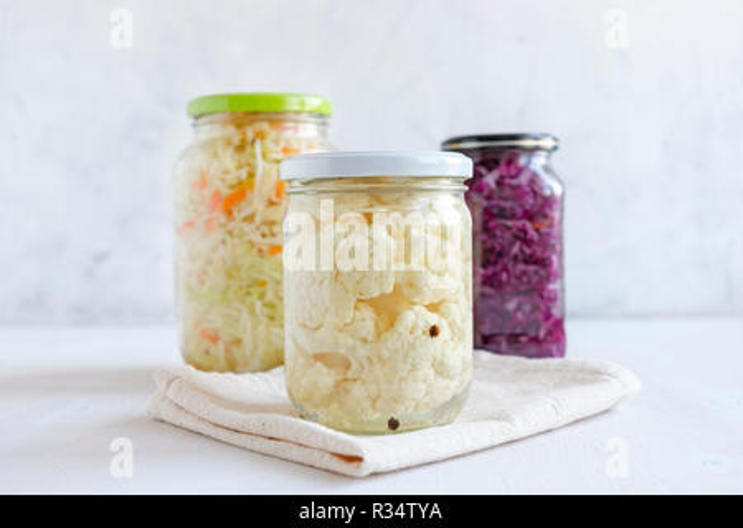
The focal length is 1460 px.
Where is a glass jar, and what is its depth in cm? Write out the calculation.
Position in the image: (377, 287)
Edge pixels: (377, 152), (380, 433)
Size in the image = sqrt((380 - 377)^2 + (433 - 152)^2) = 281 px
Physical size ≈ 13.1 cm
Distance from the camera = focal length * physical size / size in the image = 1460 * 13.1 / 281 = 68.1 cm
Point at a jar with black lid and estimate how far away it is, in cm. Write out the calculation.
Position in the image: (515, 243)
Edge pixels: (506, 134), (527, 357)
Size in the image = sqrt((527 - 506)^2 + (357 - 134)^2) = 224 px
Physical size ≈ 13.2 cm
Distance from the camera = focal length * physical size / size in the image = 1460 * 13.2 / 224 = 86.0 cm
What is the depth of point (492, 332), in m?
0.86
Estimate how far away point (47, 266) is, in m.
1.07
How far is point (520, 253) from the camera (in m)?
0.86
